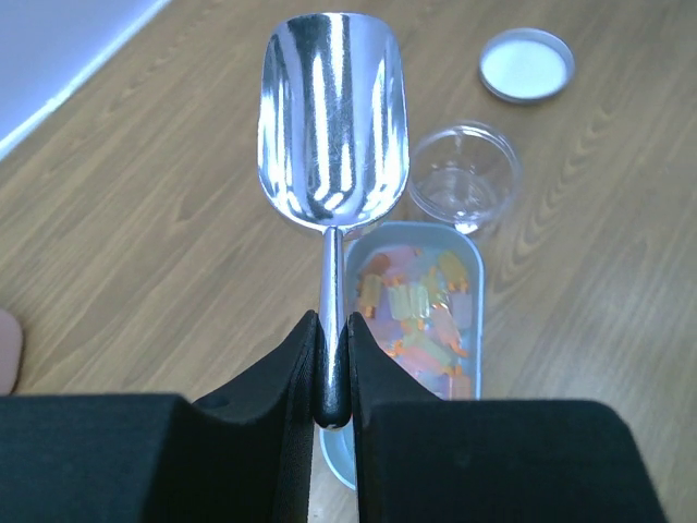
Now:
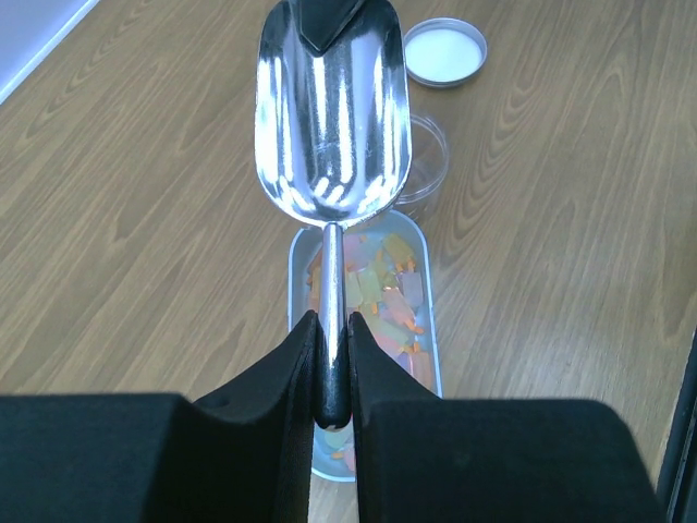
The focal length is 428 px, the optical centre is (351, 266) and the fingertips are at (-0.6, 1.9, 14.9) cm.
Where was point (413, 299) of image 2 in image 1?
[461, 320]
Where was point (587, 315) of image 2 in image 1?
[644, 364]
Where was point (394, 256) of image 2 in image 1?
[447, 274]
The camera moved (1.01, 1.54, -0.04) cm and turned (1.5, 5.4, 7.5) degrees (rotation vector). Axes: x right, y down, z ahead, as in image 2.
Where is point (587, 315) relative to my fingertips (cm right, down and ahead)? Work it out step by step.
Same point in image 1: (644, 364)
Lens distortion: small
With the camera's turn undone = (644, 364) rotated by (-1.5, -5.4, -7.5) degrees = (600, 335)
Disparity in y = 335 - 315 = 20 px
Pixels from centre = 335 - 266 = 69 px
Depth = (focal length * move down - pixels from centre * move ahead) / disparity = (428 * 1.54 - 69 * (-0.04)) / 20 = (659.12 - (-2.76)) / 20 = 661.88 / 20 = 33.1 cm
Right of the camera: about 18.5 cm
Down from the camera: about 3.8 cm
Offset = (right, down, depth) - fingertips = (18.5, 3.8, 33.1) - (-0.6, 1.9, 14.9) = (19.1, 1.9, 18.2) cm
Between the fingers? no
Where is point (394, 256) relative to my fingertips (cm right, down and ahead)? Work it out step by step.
Same point in image 1: (447, 274)
Lens distortion: small
With the camera's turn undone = (447, 274) rotated by (-1.5, -5.4, -7.5) degrees = (406, 275)
Disparity in y = 275 - 256 = 19 px
Pixels from centre = 275 - 266 = 9 px
Depth = (focal length * move down - pixels from centre * move ahead) / disparity = (428 * 1.54 - 9 * (-0.04)) / 19 = (659.12 - (-0.36)) / 19 = 659.48 / 19 = 34.7 cm
Right of the camera = (x - centre x) * depth / focal length = (394 - 351) * 34.7 / 428 = 3.5 cm
Down from the camera = (y - centre y) * depth / focal length = (256 - 266) * 34.7 / 428 = -0.8 cm
Offset = (right, down, depth) - fingertips = (3.5, -0.8, 34.7) - (-0.6, 1.9, 14.9) = (4.1, -2.7, 19.8) cm
Between the fingers? no
